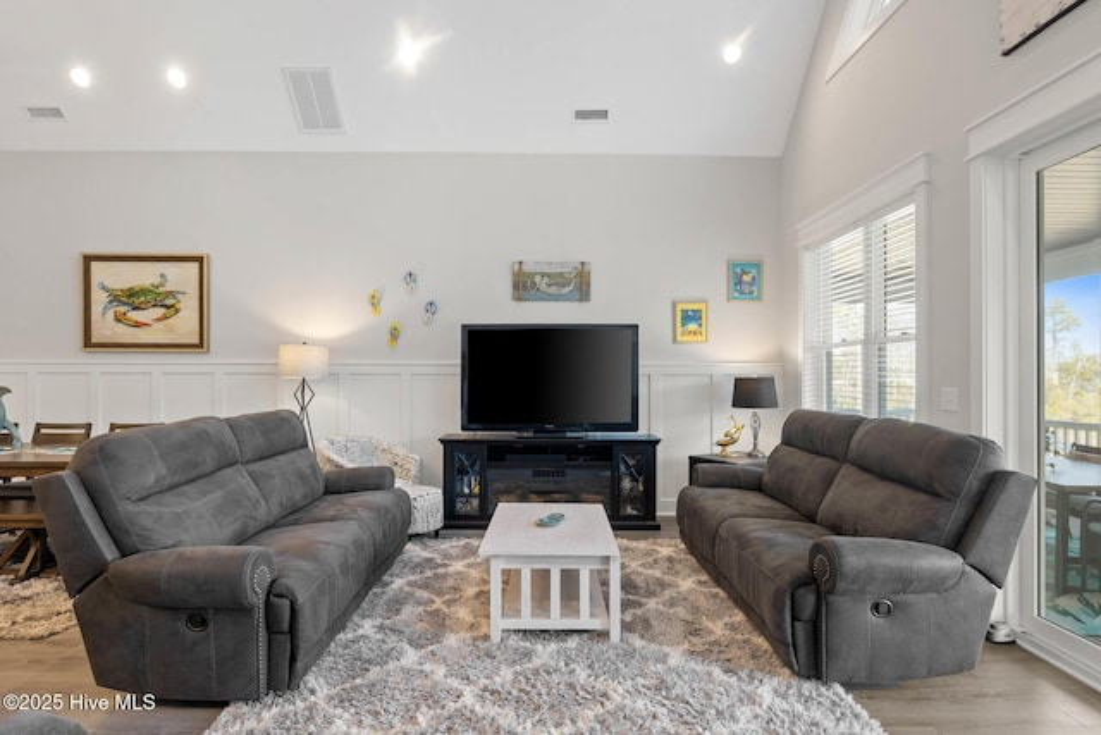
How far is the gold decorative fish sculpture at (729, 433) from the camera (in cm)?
473.0
